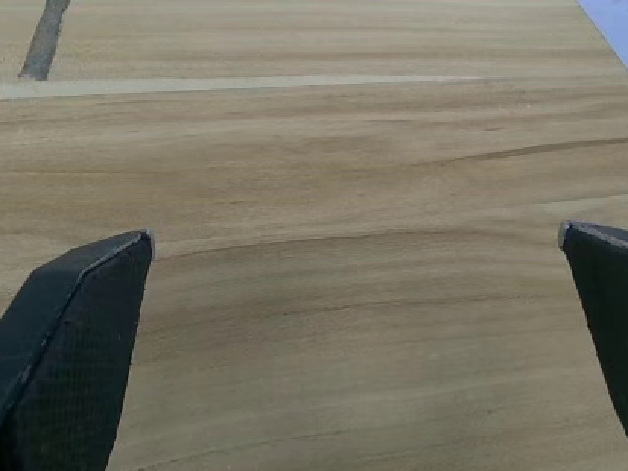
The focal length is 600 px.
(1) Quick one: the spot at column 618, row 173 or the spot at column 213, row 447, which is farther out from the camera?
Options: the spot at column 618, row 173 | the spot at column 213, row 447
Solution: the spot at column 618, row 173
(2) Please identify which of the spot at column 269, row 344 and the spot at column 58, row 344 is nearest the camera.
Options: the spot at column 269, row 344 | the spot at column 58, row 344
Solution: the spot at column 58, row 344
(3) Estimate the real-world distance between the spot at column 618, row 173 and the spot at column 213, row 447.
Options: 18.0 cm | 39.0 cm
Solution: 18.0 cm
(4) Report the depth value at the spot at column 391, row 177.
Options: 12.6 cm | 7.5 cm | 21.0 cm
Solution: 21.0 cm
(5) Let me check the distance from the spot at column 95, row 433 to the spot at column 269, row 344.
Options: 9.2 cm | 19.5 cm | 4.4 cm
Solution: 9.2 cm
(6) i need the depth for the spot at column 470, row 172
Options: 8.9 cm | 21.7 cm | 5.7 cm | 13.9 cm
Solution: 21.7 cm
(7) Please tell me the depth of the spot at column 95, row 433 as seen from the camera.
Options: 14.9 cm | 28.2 cm | 53.3 cm | 7.9 cm
Solution: 7.9 cm
